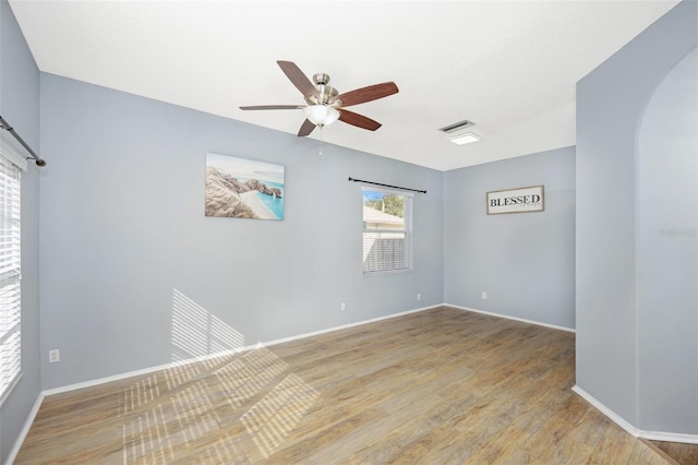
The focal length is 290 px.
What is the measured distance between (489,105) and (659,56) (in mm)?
1282

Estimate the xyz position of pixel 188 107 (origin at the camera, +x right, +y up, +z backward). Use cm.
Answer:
(-172, 133, -311)

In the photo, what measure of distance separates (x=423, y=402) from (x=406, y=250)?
3.13m

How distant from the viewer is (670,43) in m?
1.80

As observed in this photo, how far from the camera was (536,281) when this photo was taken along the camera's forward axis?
4621mm

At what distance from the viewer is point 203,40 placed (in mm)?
2066

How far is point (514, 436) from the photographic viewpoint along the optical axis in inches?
78.2

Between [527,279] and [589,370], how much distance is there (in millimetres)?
2490

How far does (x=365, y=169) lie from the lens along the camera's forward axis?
4664 mm

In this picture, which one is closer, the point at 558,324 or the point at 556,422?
the point at 556,422

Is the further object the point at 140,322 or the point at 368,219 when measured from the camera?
the point at 368,219

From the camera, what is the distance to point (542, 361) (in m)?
3.17

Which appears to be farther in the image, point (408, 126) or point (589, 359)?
point (408, 126)

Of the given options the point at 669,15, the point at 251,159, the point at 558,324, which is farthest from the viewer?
the point at 558,324

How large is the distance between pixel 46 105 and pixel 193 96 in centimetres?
113

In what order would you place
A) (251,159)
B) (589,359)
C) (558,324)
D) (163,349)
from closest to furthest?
(589,359), (163,349), (251,159), (558,324)

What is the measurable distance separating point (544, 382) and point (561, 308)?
213 cm

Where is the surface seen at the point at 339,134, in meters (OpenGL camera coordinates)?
(-0.12, 1.31, -3.90)

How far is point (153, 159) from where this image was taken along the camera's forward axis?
2.91 metres

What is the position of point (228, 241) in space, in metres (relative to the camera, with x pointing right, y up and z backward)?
(-1.38, -0.11, -3.34)

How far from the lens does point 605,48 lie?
212 centimetres

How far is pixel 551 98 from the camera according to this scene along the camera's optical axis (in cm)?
286

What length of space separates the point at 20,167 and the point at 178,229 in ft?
4.10
